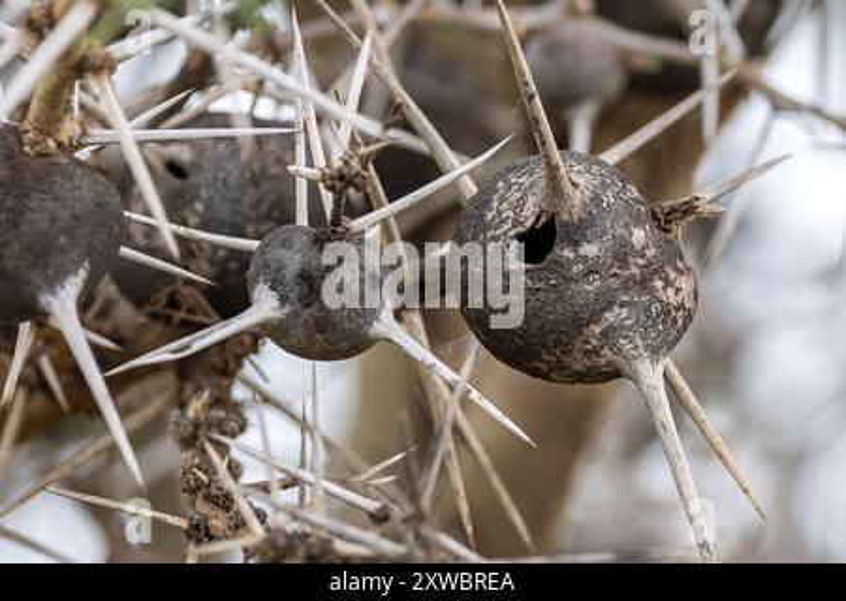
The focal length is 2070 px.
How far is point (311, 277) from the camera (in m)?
0.351
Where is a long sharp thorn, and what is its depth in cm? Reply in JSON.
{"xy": [262, 70], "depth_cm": 30.8}
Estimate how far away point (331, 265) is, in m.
0.352
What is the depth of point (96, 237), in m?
0.335
